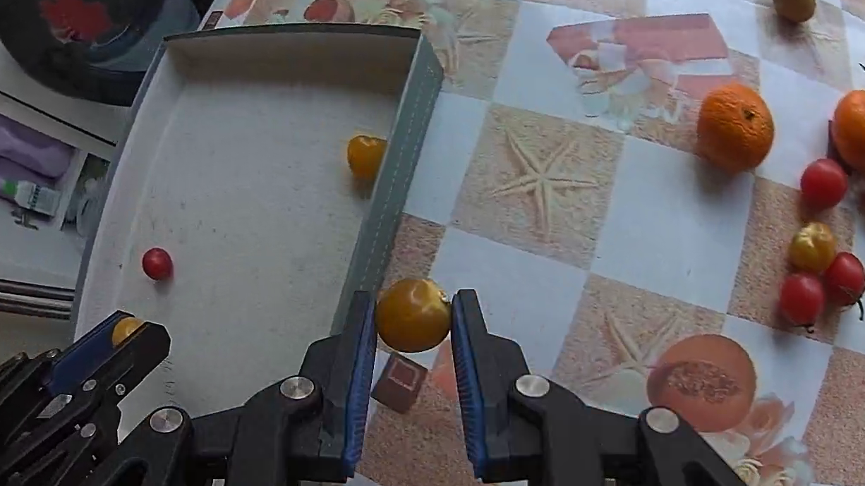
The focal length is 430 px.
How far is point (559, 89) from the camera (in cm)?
19.4
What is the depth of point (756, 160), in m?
0.135
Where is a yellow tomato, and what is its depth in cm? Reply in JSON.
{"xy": [413, 316], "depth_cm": 11.0}
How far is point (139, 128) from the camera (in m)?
0.264
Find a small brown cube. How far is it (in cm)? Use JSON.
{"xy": [399, 381], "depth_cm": 18.4}
